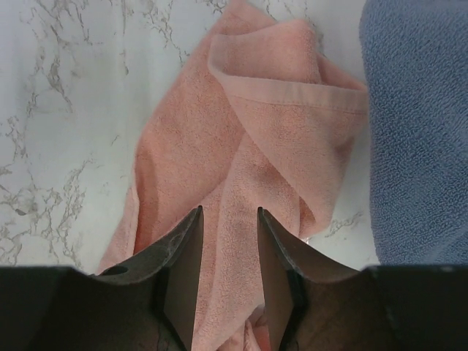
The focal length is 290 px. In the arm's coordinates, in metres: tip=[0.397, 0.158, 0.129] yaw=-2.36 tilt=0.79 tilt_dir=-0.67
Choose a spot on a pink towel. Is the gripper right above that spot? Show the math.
Pink towel: pixel (256, 124)
Spot straight below the gripper: (241, 193)
Offset right in the picture: about 0.012 m
Offset up in the picture: about 0.054 m
Picture right, in the arm's axes = (cos(yaw), sin(yaw)) = (cos(-2.36), sin(-2.36)) = (-0.710, -0.704)
Picture up, in the arm's axes = (-sin(yaw), cos(yaw)) = (0.704, -0.710)
Move = offset right * picture right + offset up * picture up = 0.012 * (-0.710, -0.704) + 0.054 * (0.704, -0.710) = (0.029, -0.047) m
New position = tip + move = (0.397, 0.158) + (0.029, -0.047) = (0.426, 0.111) m
Distance to move = sqrt(0.029^2 + (-0.047)^2) = 0.055 m
Lined up (within 0.02 m)? 0.055 >= 0.02, so no
